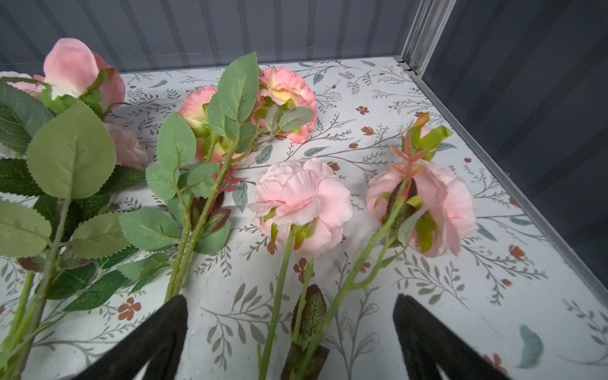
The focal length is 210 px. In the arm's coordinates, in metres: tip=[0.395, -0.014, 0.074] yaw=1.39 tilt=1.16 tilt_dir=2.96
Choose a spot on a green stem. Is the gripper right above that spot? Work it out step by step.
Green stem: pixel (305, 289)
Going straight down, the gripper lands at: (294, 328)
Offset right in the picture ≈ 0.006 m
Offset up in the picture ≈ 0.017 m
Picture right, in the arm's axes = (cos(yaw), sin(yaw)) = (cos(1.39), sin(1.39)) = (0.180, 0.984)
Picture up, in the arm's axes = (-sin(yaw), cos(yaw)) = (-0.984, 0.180)
Move = offset right · picture right + offset up · picture up = 0.006 · (0.180, 0.984) + 0.017 · (-0.984, 0.180) = (-0.016, 0.009) m
New position = tip + move = (0.395, -0.014) + (-0.016, 0.009) = (0.379, -0.005) m
Length of the move = √((-0.016)² + 0.009²) = 0.018 m
Lined up (within 0.02 m)? 0.018 < 0.02, so yes
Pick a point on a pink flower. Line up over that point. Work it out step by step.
Pink flower: pixel (298, 189)
Going straight down, the gripper lands at: (294, 328)
Offset right in the picture ≈ 0.001 m
Offset up in the picture ≈ 0.068 m
Picture right, in the arm's axes = (cos(yaw), sin(yaw)) = (cos(1.39), sin(1.39)) = (0.180, 0.984)
Picture up, in the arm's axes = (-sin(yaw), cos(yaw)) = (-0.984, 0.180)
Move = offset right · picture right + offset up · picture up = 0.001 · (0.180, 0.984) + 0.068 · (-0.984, 0.180) = (-0.067, 0.013) m
New position = tip + move = (0.395, -0.014) + (-0.067, 0.013) = (0.328, -0.001) m
Length of the move = √((-0.067)² + 0.013²) = 0.068 m
Lined up already (within 0.02 m)? 0.068 ≥ 0.02, so no
